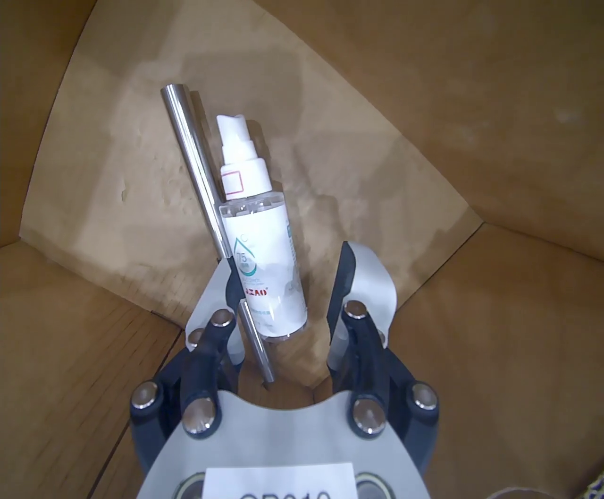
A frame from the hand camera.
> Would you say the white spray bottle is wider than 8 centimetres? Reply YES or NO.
NO
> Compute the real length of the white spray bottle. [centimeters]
It's about 14.0 centimetres long.
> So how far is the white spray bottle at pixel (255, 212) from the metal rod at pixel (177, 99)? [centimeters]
About 7.9 centimetres apart.
